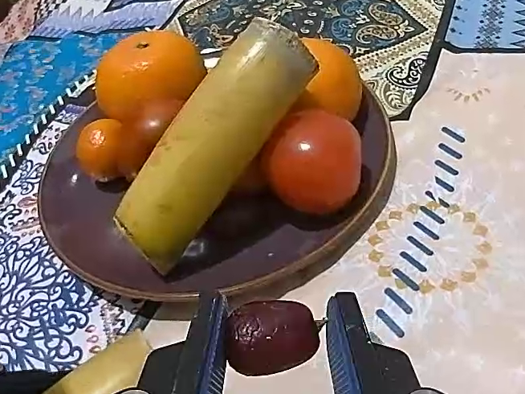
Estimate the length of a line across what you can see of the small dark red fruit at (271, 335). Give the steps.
Real size ~ 1.8 cm
Endpoints: (269, 300), (275, 374)
Size in the image = sqrt((275 - 269)**2 + (374 - 300)**2) = 74 px
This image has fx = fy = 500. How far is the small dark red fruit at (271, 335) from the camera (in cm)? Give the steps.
Depth = focal length * real size / size in the image = 500 * 1.8 / 74 = 12.2 cm
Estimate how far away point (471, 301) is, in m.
0.183
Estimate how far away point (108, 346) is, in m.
0.207
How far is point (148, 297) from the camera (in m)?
0.201
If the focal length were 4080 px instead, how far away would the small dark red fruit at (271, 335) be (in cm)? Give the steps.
Depth = focal length * real size / size in the image = 4080 * 1.8 / 74 = 99.2 cm
